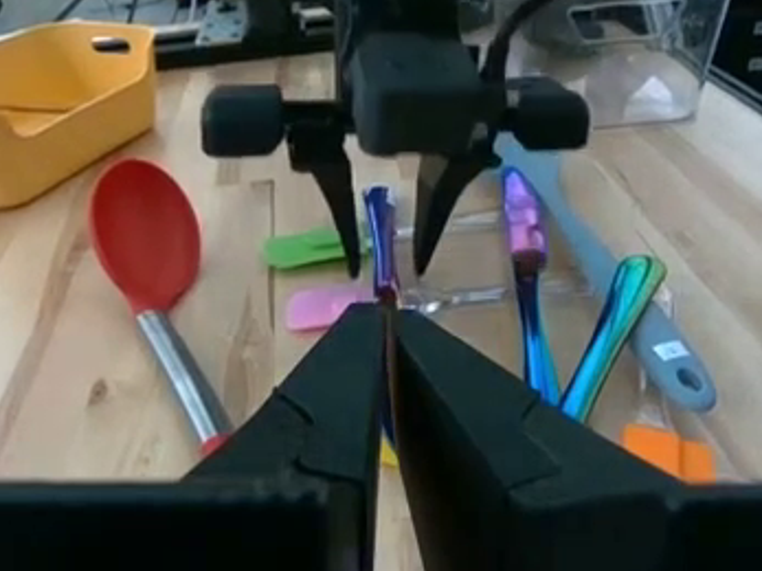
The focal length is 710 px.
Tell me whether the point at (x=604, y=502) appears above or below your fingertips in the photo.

below

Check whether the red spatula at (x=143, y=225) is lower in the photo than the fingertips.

no

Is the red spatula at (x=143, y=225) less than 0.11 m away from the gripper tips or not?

no

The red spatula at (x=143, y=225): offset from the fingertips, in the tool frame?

left by 0.103 m, down by 0.081 m, forward by 0.255 m

